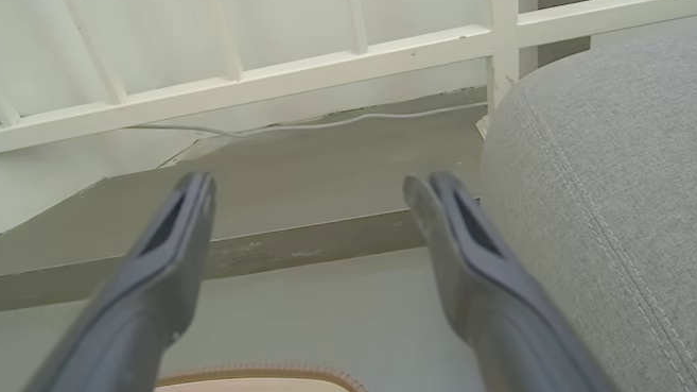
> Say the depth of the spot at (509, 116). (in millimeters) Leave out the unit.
473
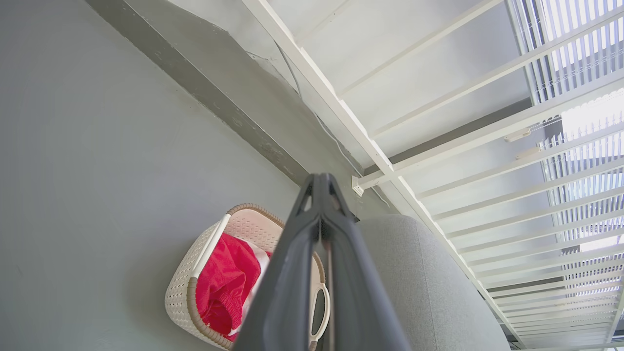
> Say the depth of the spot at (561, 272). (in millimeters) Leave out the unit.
1221
